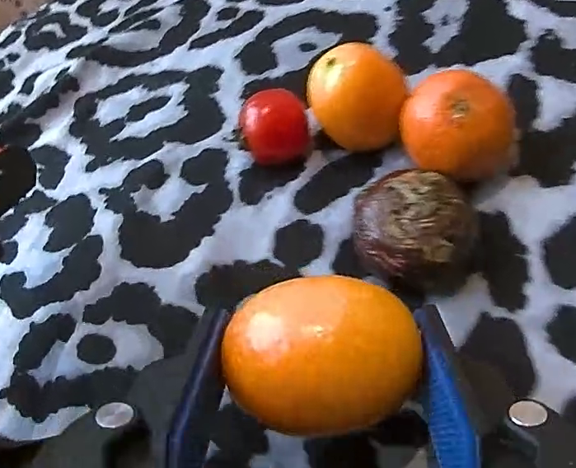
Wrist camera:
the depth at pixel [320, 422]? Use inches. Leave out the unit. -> 3.9
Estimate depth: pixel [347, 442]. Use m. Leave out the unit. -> 0.133
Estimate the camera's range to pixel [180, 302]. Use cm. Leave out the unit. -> 17.4
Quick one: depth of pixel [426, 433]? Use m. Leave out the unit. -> 0.128
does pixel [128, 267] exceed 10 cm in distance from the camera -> yep
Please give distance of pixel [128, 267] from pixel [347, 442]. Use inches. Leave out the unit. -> 4.2
